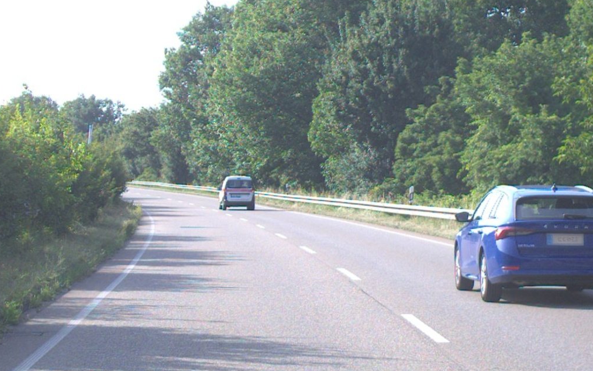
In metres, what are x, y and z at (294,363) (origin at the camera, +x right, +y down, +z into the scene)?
(-0.02, 1.45, 16.42)

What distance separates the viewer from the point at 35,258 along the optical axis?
28147mm

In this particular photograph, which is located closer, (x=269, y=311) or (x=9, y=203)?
(x=269, y=311)

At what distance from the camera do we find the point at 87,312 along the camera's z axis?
22592 mm

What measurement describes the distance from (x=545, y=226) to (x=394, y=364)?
7.13 metres

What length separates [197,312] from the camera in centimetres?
2252

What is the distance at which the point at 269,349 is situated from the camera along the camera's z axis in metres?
17.9

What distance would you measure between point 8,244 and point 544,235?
8817 millimetres

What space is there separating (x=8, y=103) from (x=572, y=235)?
12.7 metres

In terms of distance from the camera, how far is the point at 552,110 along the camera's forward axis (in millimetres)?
67550

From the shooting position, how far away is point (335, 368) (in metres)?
16.1

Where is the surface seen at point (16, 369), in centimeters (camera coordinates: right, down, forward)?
(-222, 145, 1584)

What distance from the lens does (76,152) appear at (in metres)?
38.4

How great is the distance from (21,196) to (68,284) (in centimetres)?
504

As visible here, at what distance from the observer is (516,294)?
2369 centimetres

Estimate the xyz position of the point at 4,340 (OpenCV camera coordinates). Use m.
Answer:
(-2.67, 1.41, 18.29)

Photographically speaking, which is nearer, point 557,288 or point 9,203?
point 557,288

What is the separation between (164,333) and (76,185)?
18521 mm

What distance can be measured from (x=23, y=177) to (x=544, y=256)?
33.1 feet

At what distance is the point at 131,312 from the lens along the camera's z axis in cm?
2272
